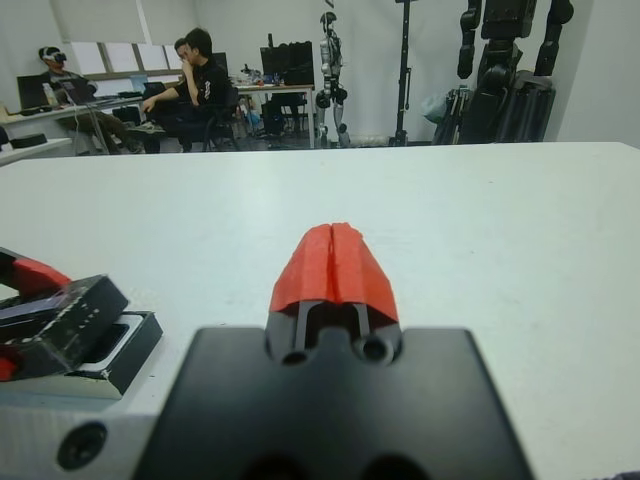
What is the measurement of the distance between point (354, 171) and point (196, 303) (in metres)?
0.38

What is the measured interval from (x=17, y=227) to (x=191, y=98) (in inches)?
101.53

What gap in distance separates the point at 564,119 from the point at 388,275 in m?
2.58

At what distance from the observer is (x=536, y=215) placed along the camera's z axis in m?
0.34

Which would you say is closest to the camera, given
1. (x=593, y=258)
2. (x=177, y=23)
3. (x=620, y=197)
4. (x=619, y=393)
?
(x=619, y=393)

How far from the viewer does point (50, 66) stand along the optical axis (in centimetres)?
286.5

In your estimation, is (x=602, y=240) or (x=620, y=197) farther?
(x=620, y=197)

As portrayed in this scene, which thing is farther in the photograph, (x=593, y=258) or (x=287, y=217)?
(x=287, y=217)

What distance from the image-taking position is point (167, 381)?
0.17 m

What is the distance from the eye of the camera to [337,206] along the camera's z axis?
0.39m

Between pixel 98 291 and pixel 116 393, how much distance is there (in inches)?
2.25

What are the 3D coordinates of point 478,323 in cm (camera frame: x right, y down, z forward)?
(9.9, 4.3, 19.9)

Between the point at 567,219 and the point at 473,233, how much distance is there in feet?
0.39

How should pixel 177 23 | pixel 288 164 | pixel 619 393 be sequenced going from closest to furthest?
1. pixel 619 393
2. pixel 288 164
3. pixel 177 23

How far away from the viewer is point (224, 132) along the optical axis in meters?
2.66

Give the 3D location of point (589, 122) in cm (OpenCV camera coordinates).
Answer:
(165.8, -87.0, 186.8)

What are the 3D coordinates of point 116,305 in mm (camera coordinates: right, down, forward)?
(-129, 28, 180)

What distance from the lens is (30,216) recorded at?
40.3 centimetres

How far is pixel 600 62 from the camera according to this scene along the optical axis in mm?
1726

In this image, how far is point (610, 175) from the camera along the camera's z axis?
458mm

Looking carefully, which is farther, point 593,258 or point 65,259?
point 65,259

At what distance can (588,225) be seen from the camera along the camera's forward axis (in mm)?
316

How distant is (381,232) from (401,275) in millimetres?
81
